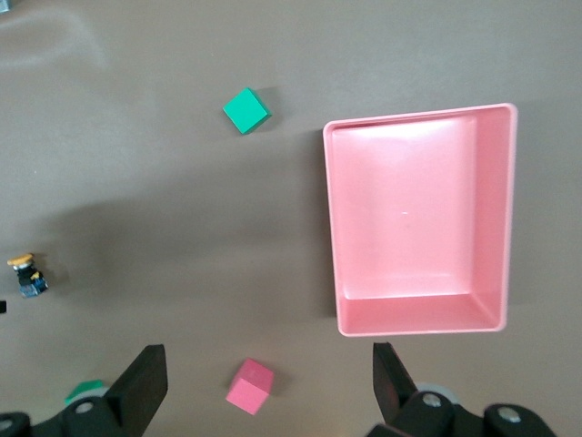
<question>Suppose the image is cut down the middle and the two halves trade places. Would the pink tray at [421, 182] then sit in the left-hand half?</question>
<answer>yes</answer>
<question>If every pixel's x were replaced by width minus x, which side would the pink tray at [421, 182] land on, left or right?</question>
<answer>left</answer>
